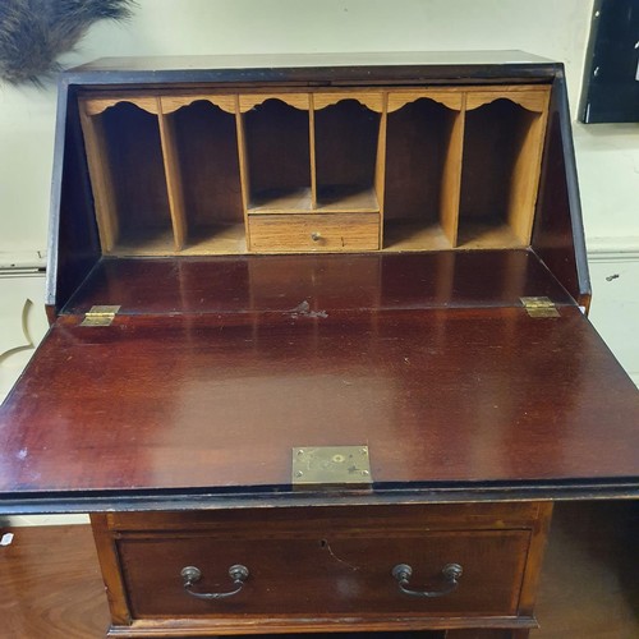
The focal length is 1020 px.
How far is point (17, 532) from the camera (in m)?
2.017
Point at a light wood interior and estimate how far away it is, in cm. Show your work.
Position in the image: (315, 169)
Endpoints: (92, 173), (537, 161)
Apparent size = √((537 − 92)² + (173 − 161)²) = 445 px
Actual size ≈ 75.1 cm
Distance = focal length × actual size / apparent size = 1020 × 75.1 / 445 = 172.1 cm
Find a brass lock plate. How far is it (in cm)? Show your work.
Position in the image: (331, 467)
Endpoints: (293, 467), (369, 467)
Apparent size = 369 − 293 = 76 px
Actual size ≈ 8.9 cm
Distance = focal length × actual size / apparent size = 1020 × 8.9 / 76 = 119.4 cm
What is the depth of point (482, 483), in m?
1.173
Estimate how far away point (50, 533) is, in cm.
200.5
